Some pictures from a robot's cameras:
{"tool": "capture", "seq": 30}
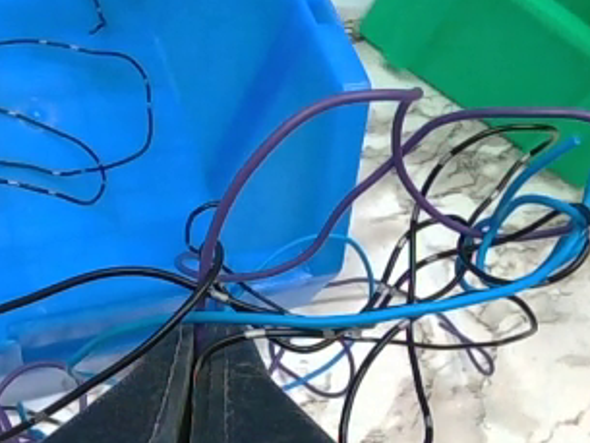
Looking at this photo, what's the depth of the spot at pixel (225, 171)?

305 millimetres.

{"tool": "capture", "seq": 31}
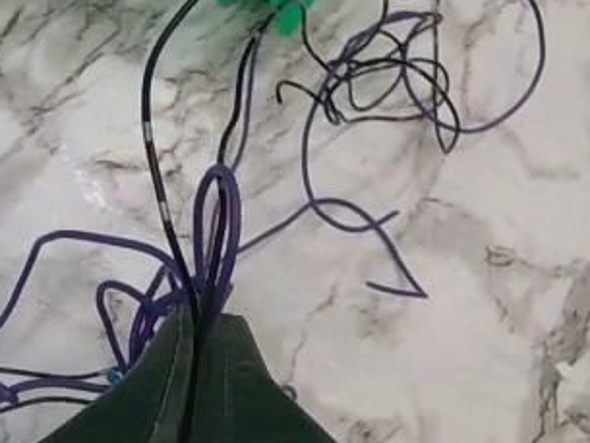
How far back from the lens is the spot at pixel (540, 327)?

304 millimetres.

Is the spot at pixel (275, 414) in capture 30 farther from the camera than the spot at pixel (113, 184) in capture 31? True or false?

False.

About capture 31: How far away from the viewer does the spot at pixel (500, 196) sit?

309 millimetres.

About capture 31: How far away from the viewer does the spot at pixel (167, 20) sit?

273 millimetres.

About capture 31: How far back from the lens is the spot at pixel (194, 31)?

276 millimetres.

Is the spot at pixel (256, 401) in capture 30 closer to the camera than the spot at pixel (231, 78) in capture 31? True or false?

True.

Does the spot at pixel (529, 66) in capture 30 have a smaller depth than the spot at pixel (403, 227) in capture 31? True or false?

False.

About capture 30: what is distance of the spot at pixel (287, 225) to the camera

267 millimetres.

